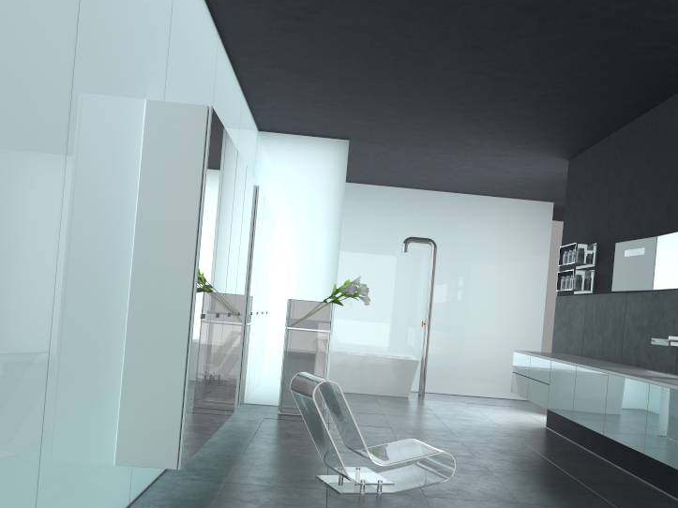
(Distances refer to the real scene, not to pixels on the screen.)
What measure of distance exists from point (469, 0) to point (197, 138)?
2.46 meters

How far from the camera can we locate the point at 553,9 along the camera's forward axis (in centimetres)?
629

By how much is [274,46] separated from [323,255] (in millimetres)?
4196

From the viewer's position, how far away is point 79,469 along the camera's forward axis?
430 cm

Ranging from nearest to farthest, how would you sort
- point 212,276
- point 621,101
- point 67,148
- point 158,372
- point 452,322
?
point 67,148 < point 158,372 < point 212,276 < point 621,101 < point 452,322

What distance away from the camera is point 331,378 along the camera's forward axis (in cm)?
1413

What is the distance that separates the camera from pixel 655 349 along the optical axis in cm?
782

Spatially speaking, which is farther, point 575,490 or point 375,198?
point 375,198

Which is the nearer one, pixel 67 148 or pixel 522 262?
pixel 67 148

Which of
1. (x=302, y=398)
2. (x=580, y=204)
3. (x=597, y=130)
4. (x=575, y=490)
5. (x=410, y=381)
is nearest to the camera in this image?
(x=302, y=398)

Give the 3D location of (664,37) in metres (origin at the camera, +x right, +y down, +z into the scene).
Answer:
(2.59, -1.72, 6.61)

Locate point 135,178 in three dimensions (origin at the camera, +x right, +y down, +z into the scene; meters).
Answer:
(-1.20, -0.44, 5.06)

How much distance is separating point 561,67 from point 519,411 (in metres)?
7.16

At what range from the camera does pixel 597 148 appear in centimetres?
1041

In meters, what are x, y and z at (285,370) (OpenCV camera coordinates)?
(-0.69, 1.51, 10.71)

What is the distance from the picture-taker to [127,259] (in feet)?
16.4

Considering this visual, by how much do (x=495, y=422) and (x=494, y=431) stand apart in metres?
1.05

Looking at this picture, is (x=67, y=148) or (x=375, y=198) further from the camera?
(x=375, y=198)

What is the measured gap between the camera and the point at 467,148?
1156cm

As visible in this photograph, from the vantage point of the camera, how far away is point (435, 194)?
51.0 ft

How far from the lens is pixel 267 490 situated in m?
6.21

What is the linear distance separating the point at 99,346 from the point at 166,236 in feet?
2.86

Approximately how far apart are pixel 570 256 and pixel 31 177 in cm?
817
